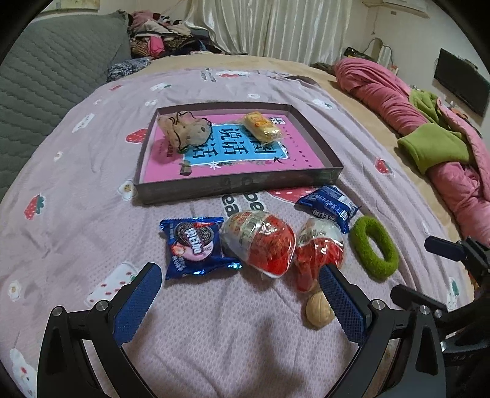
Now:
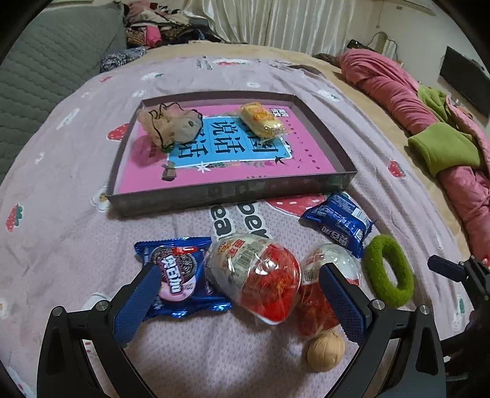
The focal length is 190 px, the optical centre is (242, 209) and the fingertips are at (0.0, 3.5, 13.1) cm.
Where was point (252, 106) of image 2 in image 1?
[253, 115]
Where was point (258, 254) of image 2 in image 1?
[262, 220]
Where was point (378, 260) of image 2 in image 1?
[362, 235]
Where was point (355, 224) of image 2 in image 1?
[341, 206]
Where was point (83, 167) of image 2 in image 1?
[104, 164]
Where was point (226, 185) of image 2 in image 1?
[234, 178]
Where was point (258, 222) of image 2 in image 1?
[260, 207]
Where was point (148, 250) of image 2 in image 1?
[173, 225]
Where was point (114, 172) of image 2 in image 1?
[139, 167]
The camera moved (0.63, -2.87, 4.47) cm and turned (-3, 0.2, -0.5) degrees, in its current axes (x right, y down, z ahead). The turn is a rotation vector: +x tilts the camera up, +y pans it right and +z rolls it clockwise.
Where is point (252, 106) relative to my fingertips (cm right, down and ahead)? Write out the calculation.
Match in image 1: (253, 115)
Lens distortion: too large to triangulate
Depth by eye ≈ 27.6 cm
Right of the camera ≈ 1.7 cm
Down from the camera ≈ -16.9 cm
Offset = (right, down, depth) - fingertips = (1.7, -16.9, 27.6) - (0.0, 3.5, 13.1) = (1.7, -20.4, 14.5) cm
Would the fingertips close on that exact spot? no
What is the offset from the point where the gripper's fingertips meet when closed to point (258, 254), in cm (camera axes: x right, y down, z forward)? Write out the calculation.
Match in image 1: (262, 220)
Lens distortion: small
With the camera's turn undone = (262, 220) rotated by (3, -0.2, 0.5) degrees = (261, 210)
Disparity in y = 210 - 254 = -44 px
Pixels from centre = 210 - 209 = 1 px
Depth = (focal length · move down - pixels from centre · move ahead) / disparity = (190 · (-2.87) - 1 · 4.47) / (-44) = (-545.3 - 4.47) / (-44) = -549.77 / (-44) = 12.5 cm
Right of the camera = (x - centre x) · depth / focal length = (258 - 242) · 12.5 / 190 = 1.1 cm
Down from the camera = (y - centre y) · depth / focal length = (254 - 209) · 12.5 / 190 = 3.0 cm
Offset = (right, down, depth) - fingertips = (1.1, 3.0, 12.5) - (0.0, 3.5, 13.1) = (1.1, -0.5, -0.6) cm
Would the fingertips close on that exact spot? yes
